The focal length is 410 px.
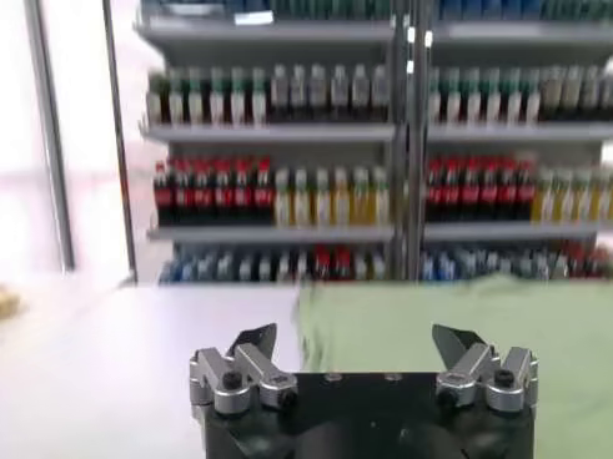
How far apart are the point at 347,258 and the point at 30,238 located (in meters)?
1.61

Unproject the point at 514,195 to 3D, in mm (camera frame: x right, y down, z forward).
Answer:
(773, -127, 1467)

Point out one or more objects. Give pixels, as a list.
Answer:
- shirt (516, 343)

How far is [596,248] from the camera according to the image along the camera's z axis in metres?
1.57

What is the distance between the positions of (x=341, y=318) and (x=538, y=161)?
5.154 ft

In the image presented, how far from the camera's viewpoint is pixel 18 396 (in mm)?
422

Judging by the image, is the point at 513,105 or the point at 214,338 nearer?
the point at 214,338

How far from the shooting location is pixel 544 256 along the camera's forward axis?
156.7 centimetres

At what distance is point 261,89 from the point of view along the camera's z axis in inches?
56.70

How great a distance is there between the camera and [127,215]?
1401 millimetres

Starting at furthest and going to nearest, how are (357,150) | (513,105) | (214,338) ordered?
1. (357,150)
2. (513,105)
3. (214,338)

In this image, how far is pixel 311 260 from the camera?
1.62 m

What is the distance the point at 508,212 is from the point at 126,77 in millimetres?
1470

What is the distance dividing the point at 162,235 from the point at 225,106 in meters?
0.50

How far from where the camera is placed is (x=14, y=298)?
61.8 centimetres

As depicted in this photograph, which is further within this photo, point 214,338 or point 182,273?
point 182,273

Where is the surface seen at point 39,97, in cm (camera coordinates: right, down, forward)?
(-125.4, -61.9, 200.5)

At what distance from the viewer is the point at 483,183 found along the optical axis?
147.4cm
